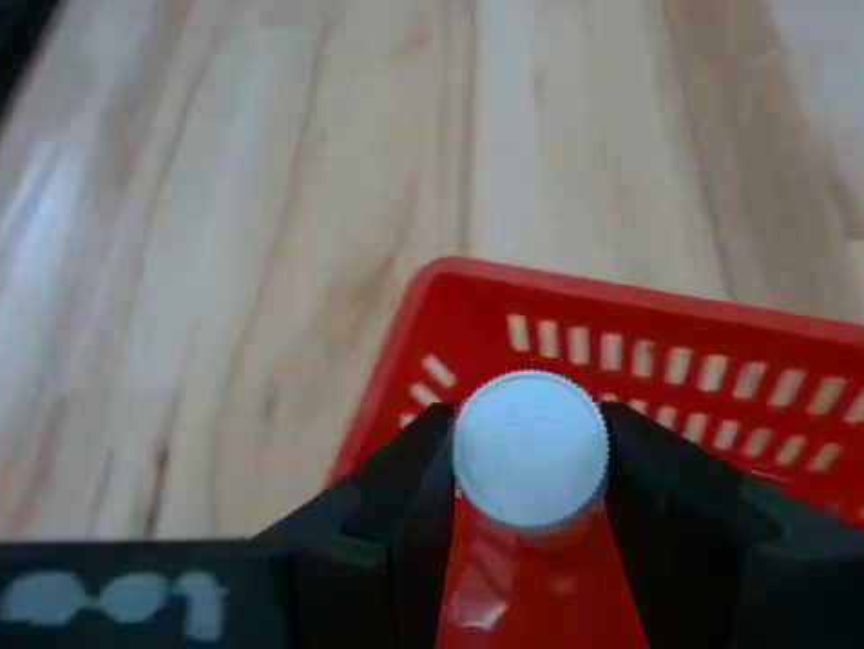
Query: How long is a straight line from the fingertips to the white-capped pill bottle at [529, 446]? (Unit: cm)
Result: About 1.3 centimetres.
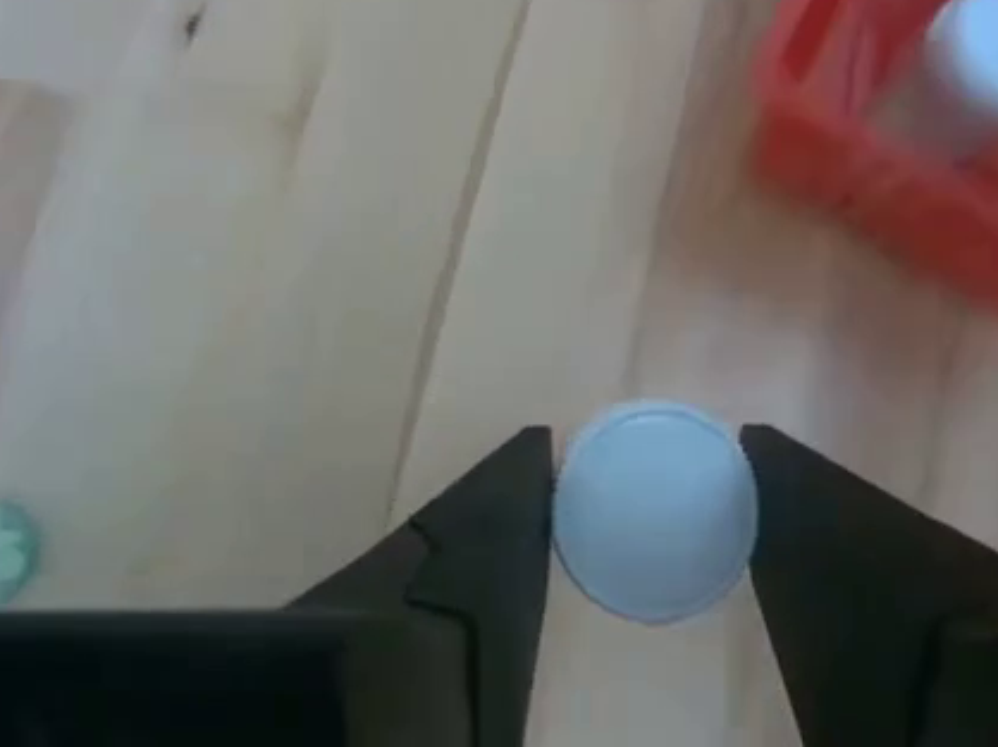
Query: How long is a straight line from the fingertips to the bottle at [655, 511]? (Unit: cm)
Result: About 1.6 centimetres.
